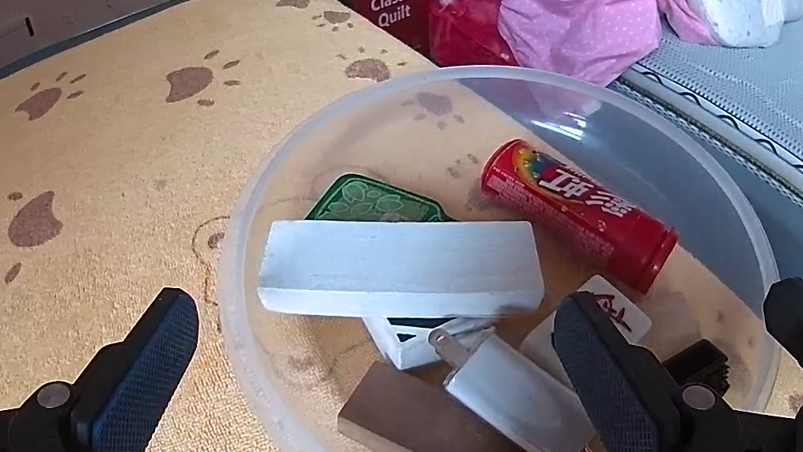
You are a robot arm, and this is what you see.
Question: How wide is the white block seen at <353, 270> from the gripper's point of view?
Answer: Around 1.2 inches, I'd say.

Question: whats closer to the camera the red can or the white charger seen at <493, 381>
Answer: The white charger is closer to the camera.

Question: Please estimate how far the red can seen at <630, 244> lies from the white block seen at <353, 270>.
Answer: My estimate is 4.3 inches.

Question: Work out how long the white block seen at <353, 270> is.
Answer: I'd put the white block seen at <353, 270> at 3.5 inches.

